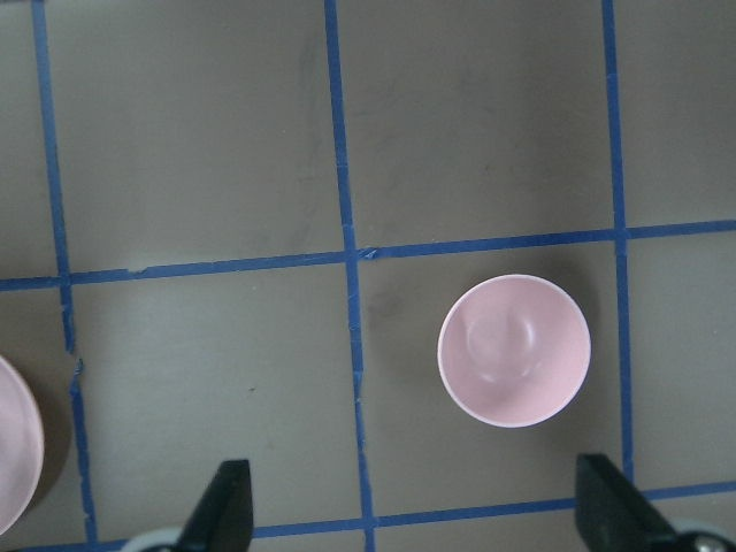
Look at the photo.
The bowl located at (514, 336) is located 322 mm from the end effector's fingertips.
